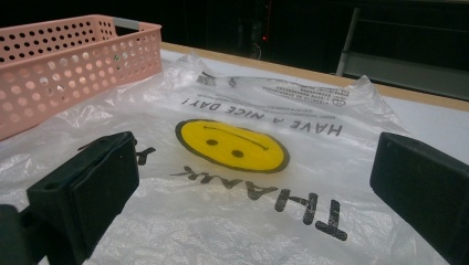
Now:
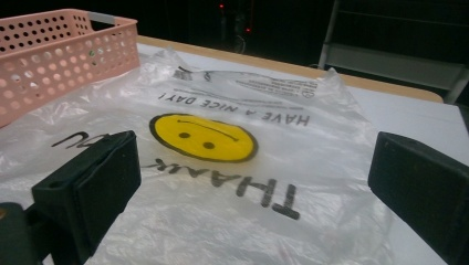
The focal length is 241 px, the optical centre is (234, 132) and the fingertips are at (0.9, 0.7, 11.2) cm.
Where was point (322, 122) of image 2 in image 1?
[356, 133]
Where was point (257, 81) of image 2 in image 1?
[285, 87]
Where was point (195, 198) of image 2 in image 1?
[229, 211]
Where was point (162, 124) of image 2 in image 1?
[188, 130]
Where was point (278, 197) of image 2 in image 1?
[321, 213]
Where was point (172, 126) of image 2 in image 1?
[198, 132]
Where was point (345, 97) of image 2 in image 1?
[380, 106]
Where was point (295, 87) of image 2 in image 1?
[325, 95]
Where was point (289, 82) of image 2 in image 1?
[319, 89]
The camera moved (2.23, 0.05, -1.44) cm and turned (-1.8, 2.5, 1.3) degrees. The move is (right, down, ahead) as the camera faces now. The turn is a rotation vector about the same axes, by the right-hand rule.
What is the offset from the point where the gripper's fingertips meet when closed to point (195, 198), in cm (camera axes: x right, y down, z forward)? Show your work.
Same point in image 1: (229, 211)
Lens distortion: small
With the camera's turn undone = (229, 211) rotated by (1.8, -2.5, -1.3) degrees = (220, 203)
Parallax in x = 220 − 195 = 25 px
Pixels from centre = 220 − 234 = -14 px
Depth = (focal length × move right − pixels from centre × move ahead) ÷ parallax = (241 × 2.23 − (-14) × (-1.44)) ÷ 25 = (537.43 − 20.16) ÷ 25 = 517.27 ÷ 25 = 20.7 cm
Right of the camera = (x − centre x) × depth ÷ focal length = (195 − 234) × 20.7 ÷ 241 = -3.3 cm
Down from the camera = (y − centre y) × depth ÷ focal length = (198 − 132) × 20.7 ÷ 241 = 5.7 cm
From the fingertips = (right, down, depth) − fingertips = (-3.3, 5.7, 20.7) − (0.9, 0.7, 11.2) = (-4.2, 5.0, 9.5) cm
If I closed now, would that point be between the fingertips? no
